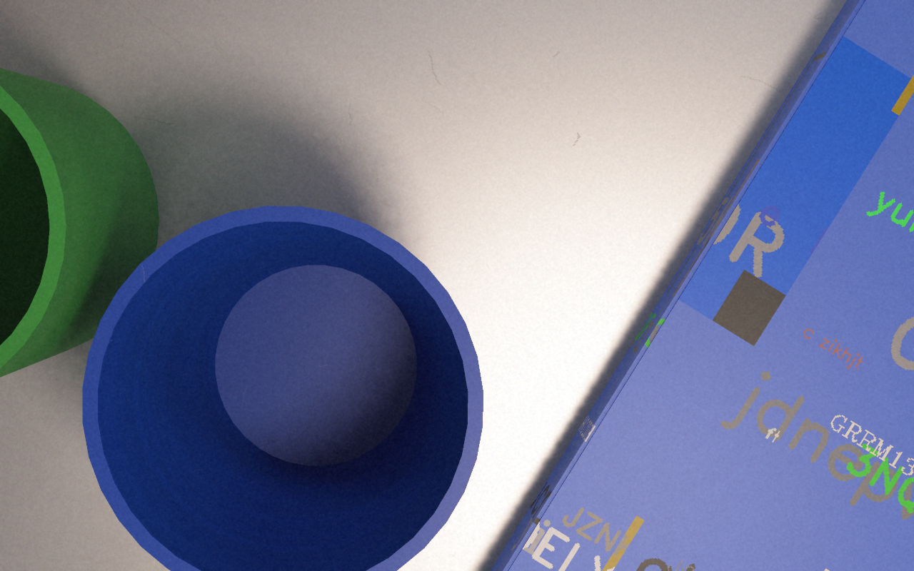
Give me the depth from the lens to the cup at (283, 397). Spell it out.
forty-three centimetres
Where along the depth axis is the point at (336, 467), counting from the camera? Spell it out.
forty-two centimetres
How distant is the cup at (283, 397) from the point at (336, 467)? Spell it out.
two centimetres
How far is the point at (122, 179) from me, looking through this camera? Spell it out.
thirty-nine centimetres
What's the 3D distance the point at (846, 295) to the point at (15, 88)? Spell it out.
nineteen centimetres
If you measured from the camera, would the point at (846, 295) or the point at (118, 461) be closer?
the point at (118, 461)
